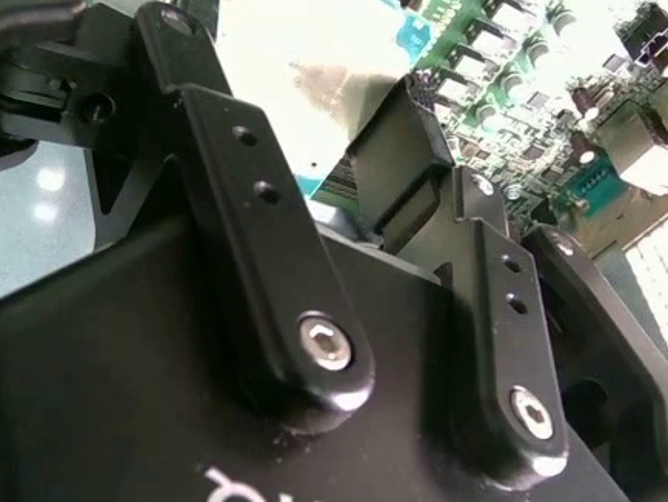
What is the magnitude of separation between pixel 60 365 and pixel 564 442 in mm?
63

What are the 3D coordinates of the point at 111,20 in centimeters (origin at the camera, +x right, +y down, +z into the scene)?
(-4.3, -4.4, 11.6)

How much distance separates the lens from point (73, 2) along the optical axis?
0.101 m

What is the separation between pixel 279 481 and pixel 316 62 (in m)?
0.121

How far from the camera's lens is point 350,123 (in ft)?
0.553

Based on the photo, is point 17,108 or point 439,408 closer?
point 439,408

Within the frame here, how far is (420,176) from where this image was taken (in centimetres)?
14.5

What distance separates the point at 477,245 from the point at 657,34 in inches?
6.37

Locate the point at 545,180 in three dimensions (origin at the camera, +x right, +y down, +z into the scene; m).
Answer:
(0.093, -0.031, 0.280)

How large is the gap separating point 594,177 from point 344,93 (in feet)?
0.506

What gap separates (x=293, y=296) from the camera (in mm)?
72

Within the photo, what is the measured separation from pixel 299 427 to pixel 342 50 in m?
0.117

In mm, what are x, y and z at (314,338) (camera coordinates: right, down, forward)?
(-2, 10, 69)

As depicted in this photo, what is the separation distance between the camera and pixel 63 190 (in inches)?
8.48

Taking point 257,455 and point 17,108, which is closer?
point 257,455

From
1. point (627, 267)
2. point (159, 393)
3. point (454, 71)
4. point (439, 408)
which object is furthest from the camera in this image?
point (627, 267)

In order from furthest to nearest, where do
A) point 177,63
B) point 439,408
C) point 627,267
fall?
point 627,267 > point 177,63 > point 439,408

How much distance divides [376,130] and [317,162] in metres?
0.018

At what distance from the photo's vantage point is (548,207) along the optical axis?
0.289m

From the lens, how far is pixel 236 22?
0.489 ft

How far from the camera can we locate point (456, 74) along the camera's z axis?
23.2cm

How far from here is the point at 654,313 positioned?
24.2 centimetres
